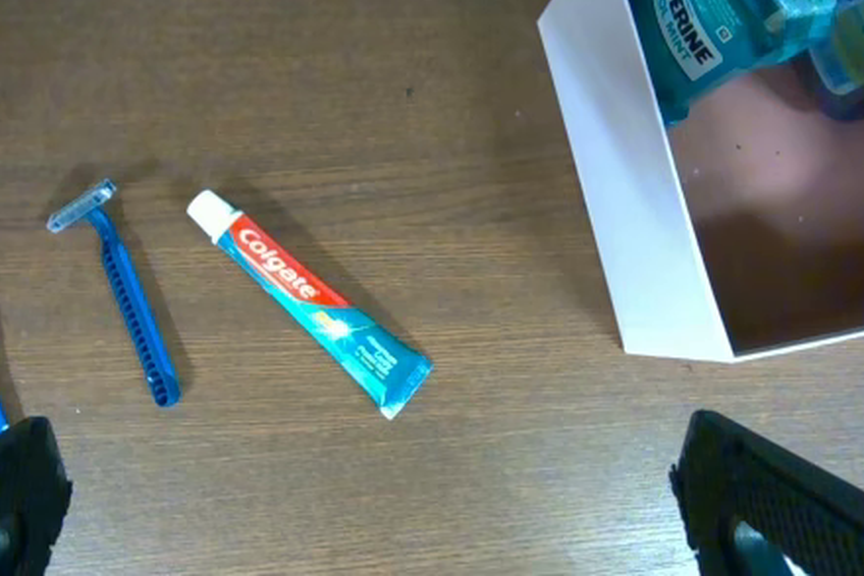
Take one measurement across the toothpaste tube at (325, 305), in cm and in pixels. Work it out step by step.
True size ≈ 14.2 cm
Endpoints: (210, 190), (413, 393)
Size in the image = sqrt((413 - 210)^2 + (393 - 190)^2) = 287 px
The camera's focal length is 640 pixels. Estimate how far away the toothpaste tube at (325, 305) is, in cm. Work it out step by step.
Depth = focal length * true size / size in the image = 640 * 14.2 / 287 = 31.7 cm
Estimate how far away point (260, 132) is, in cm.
34.2
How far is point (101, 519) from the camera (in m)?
0.306
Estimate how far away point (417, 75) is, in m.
0.352
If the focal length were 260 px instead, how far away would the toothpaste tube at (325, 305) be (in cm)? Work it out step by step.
Depth = focal length * true size / size in the image = 260 * 14.2 / 287 = 12.9 cm
